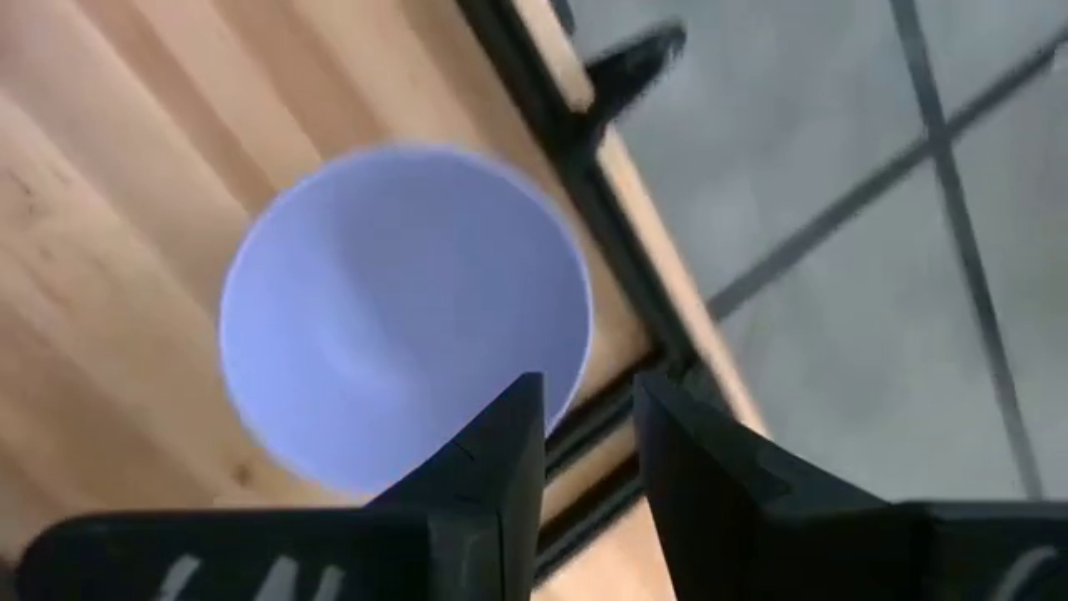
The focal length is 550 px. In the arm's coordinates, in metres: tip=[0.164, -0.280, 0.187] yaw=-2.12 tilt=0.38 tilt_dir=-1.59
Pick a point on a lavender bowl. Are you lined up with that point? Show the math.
Lavender bowl: pixel (401, 318)
Going straight down, the gripper lands at: (453, 283)
Error right in the picture ≈ -0.025 m
Error up in the picture ≈ -0.019 m
Picture right, in the arm's axes = (cos(yaw), sin(yaw)) = (cos(-2.12), sin(-2.12)) = (-0.522, -0.853)
Picture up, in the arm's axes = (-sin(yaw), cos(yaw)) = (0.853, -0.522)
Move = error right × picture right + error up × picture up = -0.025 × (-0.522, -0.853) + (-0.019) × (0.853, -0.522) = (-0.003, 0.031) m
New position = tip + move = (0.164, -0.280) + (-0.003, 0.031) = (0.161, -0.249) m
Distance to move = √((-0.003)² + 0.031²) = 0.031 m
Lined up (within 0.02 m)? 0.031 ≥ 0.02, so no
